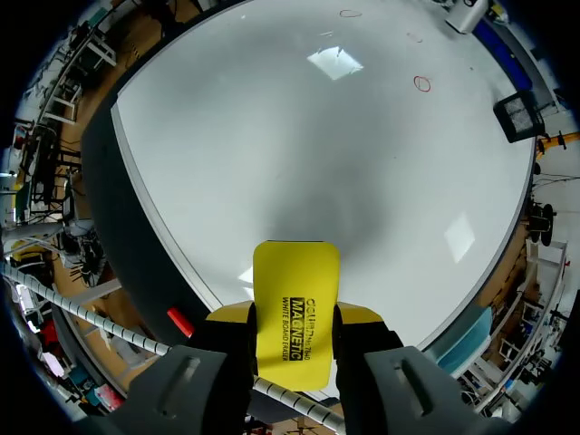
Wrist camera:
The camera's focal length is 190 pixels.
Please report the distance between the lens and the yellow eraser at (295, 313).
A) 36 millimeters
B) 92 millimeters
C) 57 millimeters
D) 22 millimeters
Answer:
B)
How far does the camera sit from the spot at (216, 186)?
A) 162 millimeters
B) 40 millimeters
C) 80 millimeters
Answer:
A)
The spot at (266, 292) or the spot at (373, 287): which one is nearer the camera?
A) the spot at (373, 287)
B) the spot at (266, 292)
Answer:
B)
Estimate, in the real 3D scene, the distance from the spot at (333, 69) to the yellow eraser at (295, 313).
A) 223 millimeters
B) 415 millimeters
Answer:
A)
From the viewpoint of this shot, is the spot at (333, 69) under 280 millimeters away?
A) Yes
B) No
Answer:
A)
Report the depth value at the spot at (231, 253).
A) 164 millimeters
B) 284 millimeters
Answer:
A)
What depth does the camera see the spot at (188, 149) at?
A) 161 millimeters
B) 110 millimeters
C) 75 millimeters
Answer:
A)
